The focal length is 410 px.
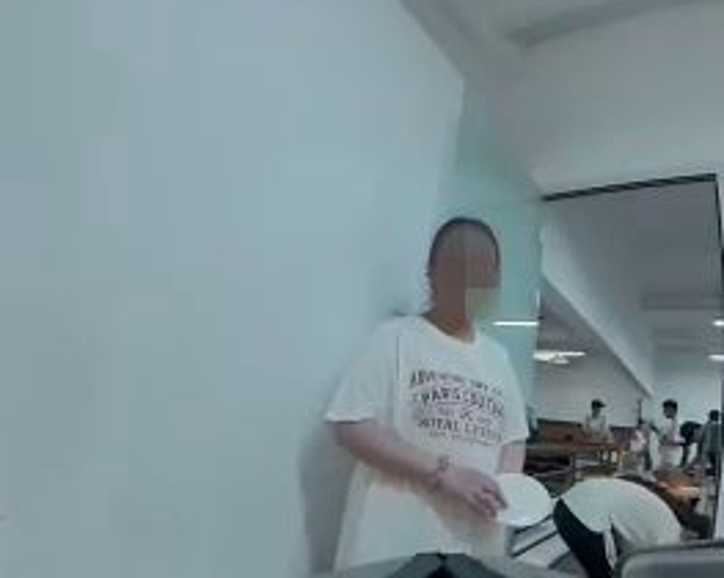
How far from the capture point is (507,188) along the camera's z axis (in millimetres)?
1768

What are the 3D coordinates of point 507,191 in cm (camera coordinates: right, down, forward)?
(63.5, -45.0, 176.8)

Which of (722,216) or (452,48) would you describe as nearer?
(722,216)

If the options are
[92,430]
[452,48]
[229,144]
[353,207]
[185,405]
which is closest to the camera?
[92,430]

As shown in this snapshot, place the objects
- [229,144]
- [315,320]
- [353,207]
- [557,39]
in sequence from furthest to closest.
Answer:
[557,39] > [353,207] > [315,320] > [229,144]

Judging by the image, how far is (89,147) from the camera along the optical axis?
713 mm

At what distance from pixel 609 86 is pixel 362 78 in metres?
1.60

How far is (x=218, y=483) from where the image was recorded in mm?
823

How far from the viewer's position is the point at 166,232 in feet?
2.67

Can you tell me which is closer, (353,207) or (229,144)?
(229,144)

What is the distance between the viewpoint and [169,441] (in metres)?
0.77

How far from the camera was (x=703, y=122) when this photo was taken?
156.7 cm

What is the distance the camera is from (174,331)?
807 millimetres

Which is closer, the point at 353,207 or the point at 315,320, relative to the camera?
the point at 315,320

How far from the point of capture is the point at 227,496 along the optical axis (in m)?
0.83

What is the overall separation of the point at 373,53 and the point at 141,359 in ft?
3.65

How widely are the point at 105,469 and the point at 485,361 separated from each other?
864 mm

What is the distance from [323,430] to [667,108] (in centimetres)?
219.8

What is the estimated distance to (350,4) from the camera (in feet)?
3.99

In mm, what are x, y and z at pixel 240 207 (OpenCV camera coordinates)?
(-270, -183, 935)

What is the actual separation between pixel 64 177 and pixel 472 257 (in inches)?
34.49

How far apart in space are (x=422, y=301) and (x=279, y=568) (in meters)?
0.91

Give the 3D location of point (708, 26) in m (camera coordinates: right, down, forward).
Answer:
(1.800, -1.548, 1.645)
